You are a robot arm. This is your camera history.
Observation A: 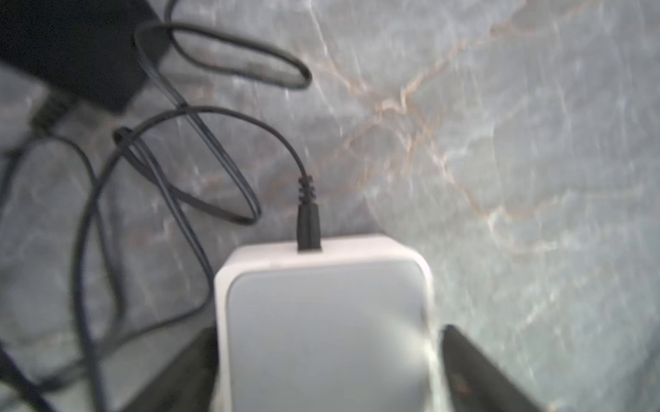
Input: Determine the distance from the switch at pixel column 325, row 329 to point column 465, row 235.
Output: 79mm
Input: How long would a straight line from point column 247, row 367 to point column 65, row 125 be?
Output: 98mm
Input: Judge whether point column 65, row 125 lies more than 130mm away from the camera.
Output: No
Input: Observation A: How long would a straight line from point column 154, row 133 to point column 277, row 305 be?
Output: 73mm
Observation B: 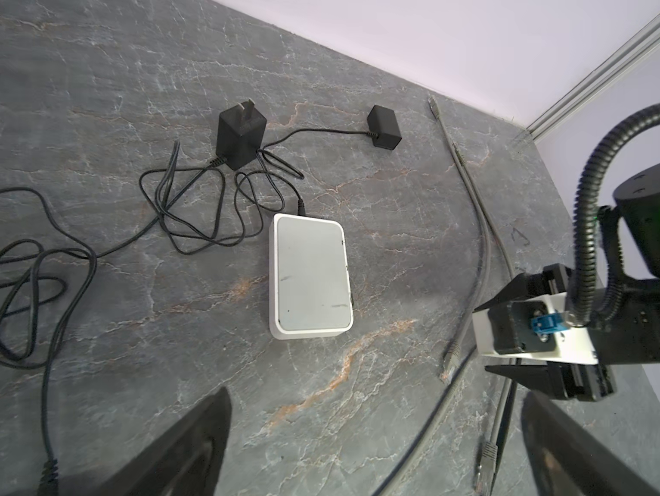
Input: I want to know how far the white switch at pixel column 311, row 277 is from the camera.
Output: 267mm
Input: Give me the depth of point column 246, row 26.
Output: 401mm
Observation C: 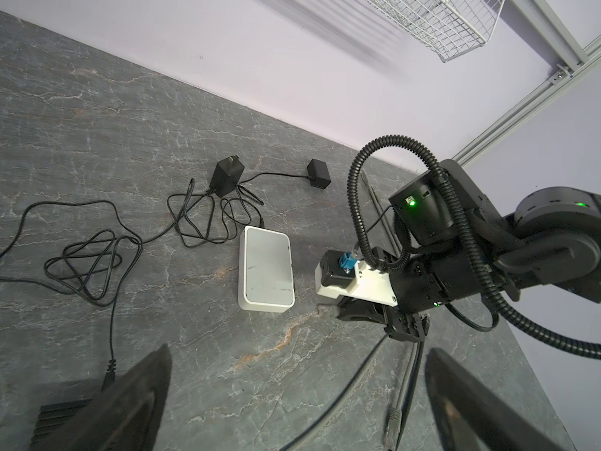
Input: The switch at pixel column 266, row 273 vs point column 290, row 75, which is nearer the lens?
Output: The switch at pixel column 266, row 273
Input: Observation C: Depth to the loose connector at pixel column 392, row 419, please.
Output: 338mm
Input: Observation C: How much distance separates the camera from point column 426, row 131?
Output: 738mm
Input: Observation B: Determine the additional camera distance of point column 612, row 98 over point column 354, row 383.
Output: 310mm
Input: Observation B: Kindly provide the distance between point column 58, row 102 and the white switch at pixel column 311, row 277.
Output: 246mm
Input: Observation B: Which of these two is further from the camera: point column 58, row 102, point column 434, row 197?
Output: Point column 434, row 197
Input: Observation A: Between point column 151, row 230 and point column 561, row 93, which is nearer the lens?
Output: Point column 151, row 230
